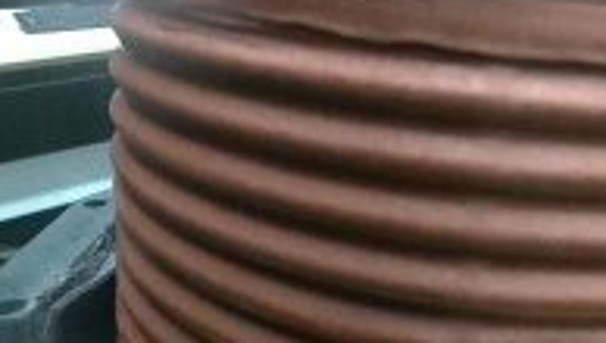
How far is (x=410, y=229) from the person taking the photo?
0.157ft

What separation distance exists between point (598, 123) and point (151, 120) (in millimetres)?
37

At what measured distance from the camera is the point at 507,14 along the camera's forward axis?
0.045 metres

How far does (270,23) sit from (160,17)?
0.041ft

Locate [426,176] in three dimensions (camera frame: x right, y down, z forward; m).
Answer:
(0.009, 0.000, 0.047)

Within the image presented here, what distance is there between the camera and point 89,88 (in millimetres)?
1884

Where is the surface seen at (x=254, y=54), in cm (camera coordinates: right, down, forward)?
(-0.3, -0.9, 5.1)

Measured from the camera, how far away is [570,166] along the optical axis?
4.6 cm

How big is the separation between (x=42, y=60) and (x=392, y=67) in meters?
1.387

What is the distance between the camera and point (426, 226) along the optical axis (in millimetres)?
48

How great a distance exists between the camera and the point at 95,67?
1.875 metres

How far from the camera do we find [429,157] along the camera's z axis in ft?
0.154

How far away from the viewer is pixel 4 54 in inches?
52.21

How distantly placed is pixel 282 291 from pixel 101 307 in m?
0.036

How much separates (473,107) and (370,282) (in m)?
0.015

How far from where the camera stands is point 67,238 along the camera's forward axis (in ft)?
0.285

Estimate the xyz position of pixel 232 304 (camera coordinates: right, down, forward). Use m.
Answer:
(-0.006, 0.011, 0.056)
